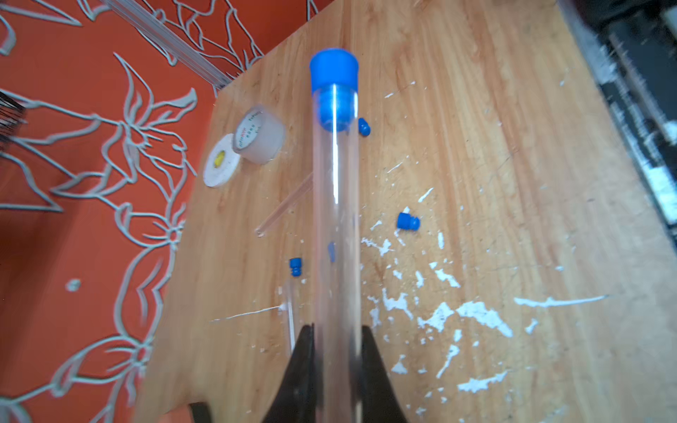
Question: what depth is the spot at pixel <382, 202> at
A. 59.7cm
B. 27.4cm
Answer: B. 27.4cm

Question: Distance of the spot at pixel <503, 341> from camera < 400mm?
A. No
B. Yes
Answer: B. Yes

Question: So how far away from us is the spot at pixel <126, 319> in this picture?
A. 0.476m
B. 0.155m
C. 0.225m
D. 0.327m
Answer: A. 0.476m

